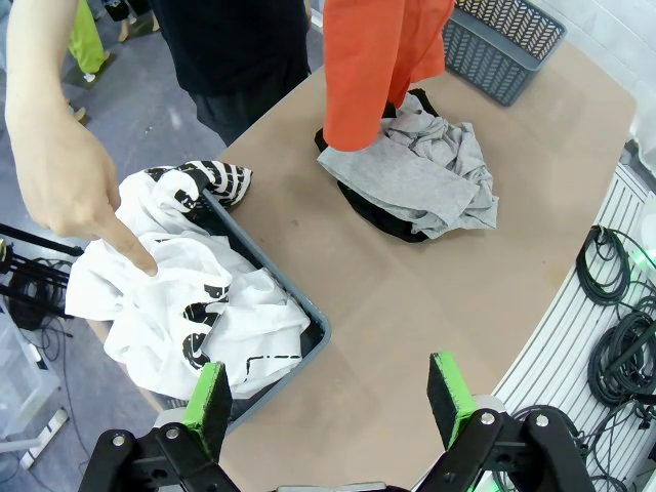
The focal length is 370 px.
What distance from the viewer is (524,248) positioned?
1.830 feet

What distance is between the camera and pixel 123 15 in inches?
70.91

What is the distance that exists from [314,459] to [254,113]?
0.765 meters

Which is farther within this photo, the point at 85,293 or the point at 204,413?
the point at 85,293

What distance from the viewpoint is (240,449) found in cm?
48.6

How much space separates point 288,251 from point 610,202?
0.789 m

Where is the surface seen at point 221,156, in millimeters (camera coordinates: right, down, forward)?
(-184, -159, 621)

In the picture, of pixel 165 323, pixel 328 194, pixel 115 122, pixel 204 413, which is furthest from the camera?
pixel 115 122

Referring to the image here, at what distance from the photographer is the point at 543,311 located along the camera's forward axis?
1.733ft

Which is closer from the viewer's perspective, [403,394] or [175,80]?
[403,394]

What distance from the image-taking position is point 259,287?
46.1cm

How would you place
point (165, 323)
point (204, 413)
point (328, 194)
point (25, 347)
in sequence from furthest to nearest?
point (25, 347)
point (328, 194)
point (165, 323)
point (204, 413)

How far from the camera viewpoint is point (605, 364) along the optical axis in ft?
2.013

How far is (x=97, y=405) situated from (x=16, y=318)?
67.2 centimetres

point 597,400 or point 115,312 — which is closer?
point 115,312

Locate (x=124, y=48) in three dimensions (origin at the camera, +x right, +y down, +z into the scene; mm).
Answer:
(-1290, -1263, 1877)

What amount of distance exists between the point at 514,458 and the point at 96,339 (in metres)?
1.735

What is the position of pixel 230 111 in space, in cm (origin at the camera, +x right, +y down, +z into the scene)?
(-23.5, -32.9, 83.9)

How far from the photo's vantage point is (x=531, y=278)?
0.544 m

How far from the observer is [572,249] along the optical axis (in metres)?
0.554

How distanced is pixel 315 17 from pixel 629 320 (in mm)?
1919

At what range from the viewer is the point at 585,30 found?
130.8cm

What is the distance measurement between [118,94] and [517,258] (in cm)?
213.0
